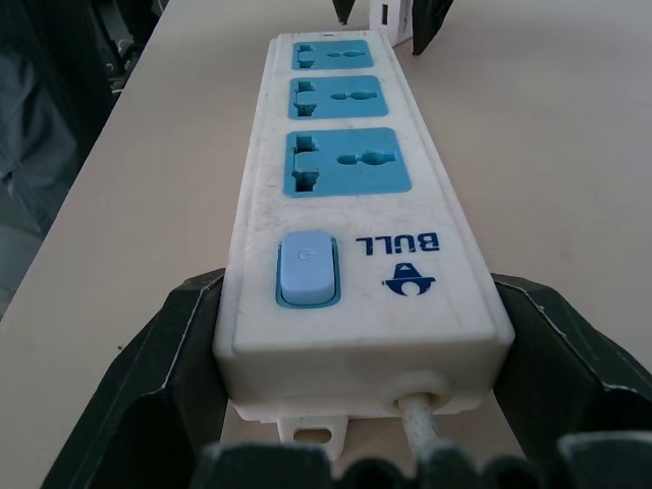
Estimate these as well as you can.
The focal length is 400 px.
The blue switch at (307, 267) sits 7.8 cm from the camera.
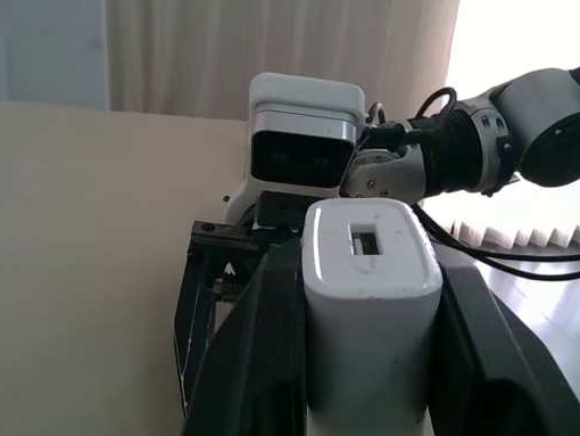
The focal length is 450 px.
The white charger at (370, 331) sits 6.9 cm from the camera.
